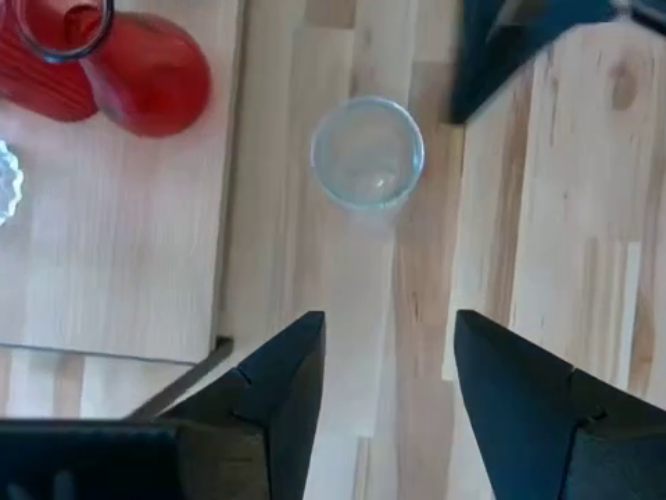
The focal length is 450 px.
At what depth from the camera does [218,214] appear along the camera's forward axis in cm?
29.1

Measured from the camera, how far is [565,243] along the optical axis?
12.36 inches

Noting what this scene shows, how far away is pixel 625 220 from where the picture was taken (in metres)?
0.310

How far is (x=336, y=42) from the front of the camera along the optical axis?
0.332 meters

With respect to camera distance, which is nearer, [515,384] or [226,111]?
[515,384]

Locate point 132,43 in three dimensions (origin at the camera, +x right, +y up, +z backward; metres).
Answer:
(-0.097, 0.100, -0.223)

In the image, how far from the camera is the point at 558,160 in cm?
31.5

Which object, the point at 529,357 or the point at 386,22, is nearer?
the point at 529,357

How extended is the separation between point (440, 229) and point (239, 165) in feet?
0.509

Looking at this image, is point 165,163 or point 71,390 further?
point 71,390

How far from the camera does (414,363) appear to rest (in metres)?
0.323

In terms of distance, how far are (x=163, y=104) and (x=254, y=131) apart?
89mm

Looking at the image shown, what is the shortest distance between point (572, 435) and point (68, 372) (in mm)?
375

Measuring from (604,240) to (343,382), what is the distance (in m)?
0.214

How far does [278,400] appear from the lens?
0.063 meters

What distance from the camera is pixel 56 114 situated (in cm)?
28.5

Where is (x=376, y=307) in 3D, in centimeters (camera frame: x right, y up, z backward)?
(3.2, -4.2, -32.6)

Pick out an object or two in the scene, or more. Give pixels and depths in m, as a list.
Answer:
- shelf board (90, 250): 0.298 m
